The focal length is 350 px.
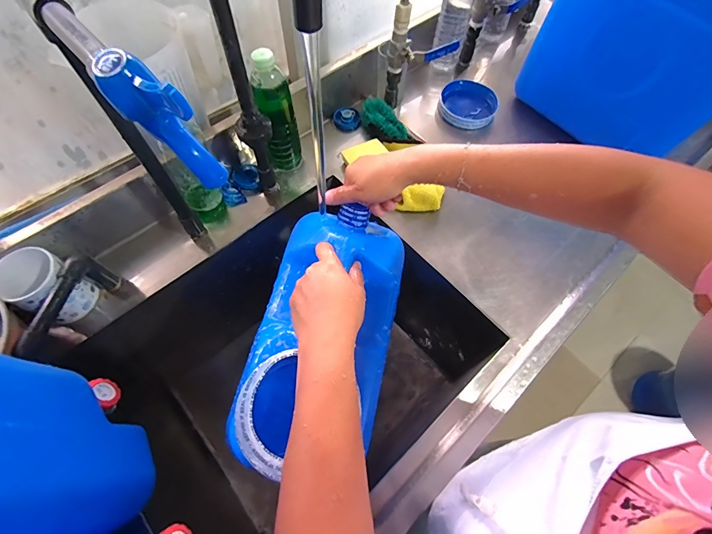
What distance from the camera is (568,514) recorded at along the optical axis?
215mm

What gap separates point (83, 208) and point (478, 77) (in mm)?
923

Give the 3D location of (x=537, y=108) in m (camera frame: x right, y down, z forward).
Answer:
(0.376, -0.329, 0.719)

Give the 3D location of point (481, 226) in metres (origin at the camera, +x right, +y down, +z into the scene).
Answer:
(0.229, -0.075, 0.634)

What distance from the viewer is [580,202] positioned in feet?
1.052

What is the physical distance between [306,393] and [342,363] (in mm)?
41

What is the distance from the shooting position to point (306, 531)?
9.89 inches

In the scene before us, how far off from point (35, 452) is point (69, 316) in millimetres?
311

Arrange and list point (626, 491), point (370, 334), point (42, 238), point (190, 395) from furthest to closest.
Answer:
point (190, 395)
point (42, 238)
point (370, 334)
point (626, 491)

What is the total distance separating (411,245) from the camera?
1.986ft

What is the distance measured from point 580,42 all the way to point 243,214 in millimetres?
728

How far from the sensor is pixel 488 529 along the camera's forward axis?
27.0 cm

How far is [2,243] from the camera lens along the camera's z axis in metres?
0.482

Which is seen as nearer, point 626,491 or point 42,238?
point 626,491

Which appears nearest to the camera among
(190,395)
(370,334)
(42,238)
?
(370,334)

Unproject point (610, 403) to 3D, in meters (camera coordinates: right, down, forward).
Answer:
(0.974, 0.522, 1.327)

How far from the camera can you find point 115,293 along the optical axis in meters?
0.558

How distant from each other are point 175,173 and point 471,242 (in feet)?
1.620

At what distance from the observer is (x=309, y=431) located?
289 millimetres

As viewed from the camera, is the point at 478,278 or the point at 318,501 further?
the point at 478,278

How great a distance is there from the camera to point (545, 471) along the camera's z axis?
264 millimetres

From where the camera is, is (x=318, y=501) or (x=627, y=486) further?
(x=318, y=501)

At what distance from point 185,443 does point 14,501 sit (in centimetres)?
52.3
